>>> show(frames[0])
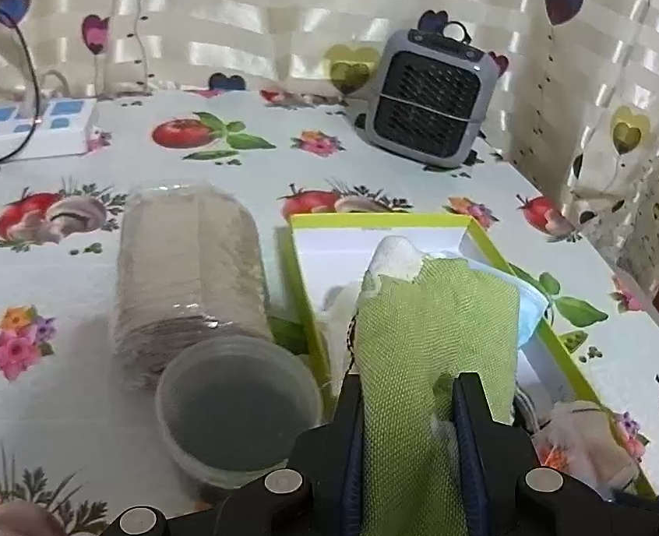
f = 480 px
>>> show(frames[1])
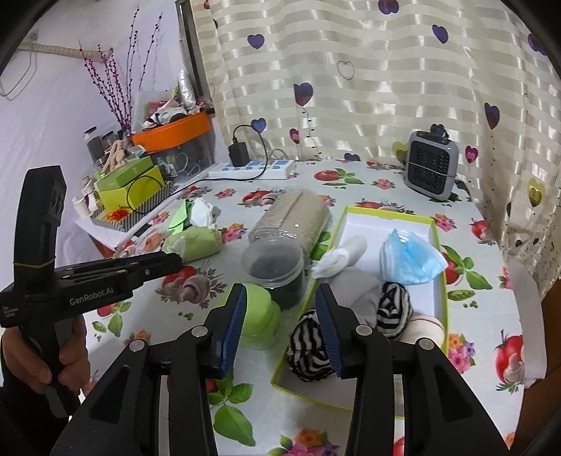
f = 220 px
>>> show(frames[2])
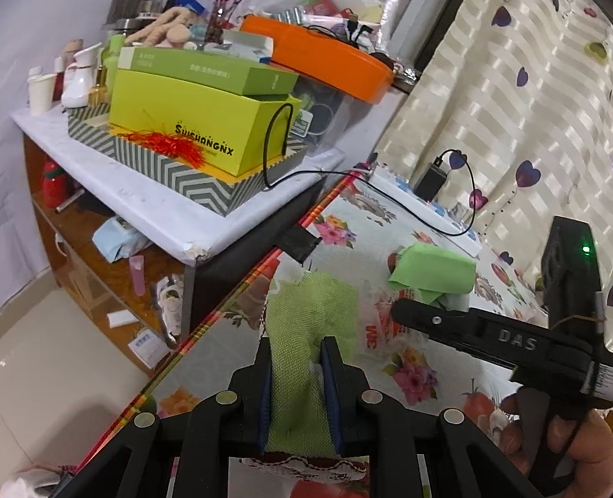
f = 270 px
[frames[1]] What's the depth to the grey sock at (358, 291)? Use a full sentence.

Seen from the camera, the grey sock at (358, 291) lies at a depth of 0.177 m.

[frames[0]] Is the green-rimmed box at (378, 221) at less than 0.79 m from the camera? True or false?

True.

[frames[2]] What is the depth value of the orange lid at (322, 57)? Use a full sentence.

As far as I can tell, the orange lid at (322, 57) is 0.348 m from the camera.

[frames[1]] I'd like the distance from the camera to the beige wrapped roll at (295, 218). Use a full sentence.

Measured from the camera, the beige wrapped roll at (295, 218) is 0.282 m away.

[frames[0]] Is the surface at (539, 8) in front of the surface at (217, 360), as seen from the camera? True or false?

False.

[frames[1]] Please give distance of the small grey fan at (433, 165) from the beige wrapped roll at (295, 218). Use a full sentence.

Taking depth into account, the small grey fan at (433, 165) and the beige wrapped roll at (295, 218) are 0.315 m apart.

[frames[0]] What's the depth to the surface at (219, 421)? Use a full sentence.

The camera's distance to the surface at (219, 421) comes out to 0.185 m.

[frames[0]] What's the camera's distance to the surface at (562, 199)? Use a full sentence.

From where the picture was taken, the surface at (562, 199) is about 0.612 m away.

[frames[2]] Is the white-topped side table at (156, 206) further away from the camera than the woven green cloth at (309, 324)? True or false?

True.

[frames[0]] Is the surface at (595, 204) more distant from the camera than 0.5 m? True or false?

True.

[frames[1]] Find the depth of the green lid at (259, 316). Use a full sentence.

The distance from the camera to the green lid at (259, 316) is 0.179 m.

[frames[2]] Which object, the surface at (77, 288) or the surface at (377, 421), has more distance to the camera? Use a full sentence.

Given the surface at (77, 288) and the surface at (377, 421), the farther one from the lens is the surface at (77, 288).

